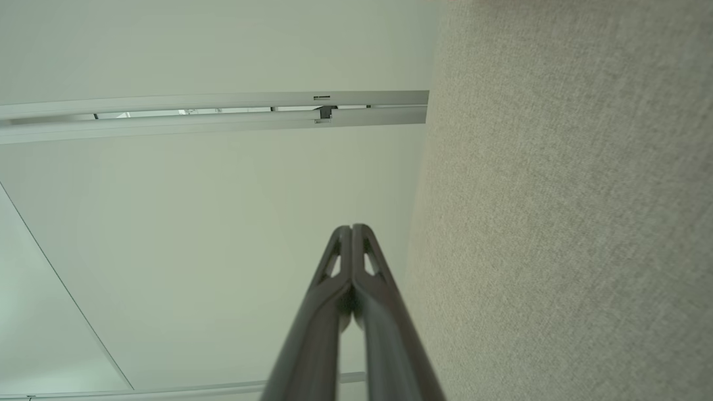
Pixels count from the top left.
is the camera less than 67 inches away from the spot at pixel [272, 292]

Yes

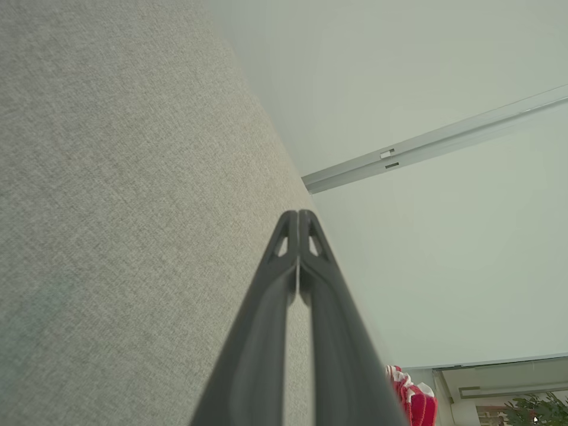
is the camera less than 10 inches away from the spot at pixel [60, 209]

Yes

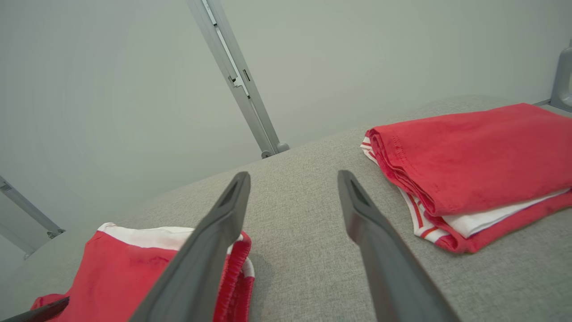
is the camera less than 20 inches away from the pale wall at [112, 90]

No

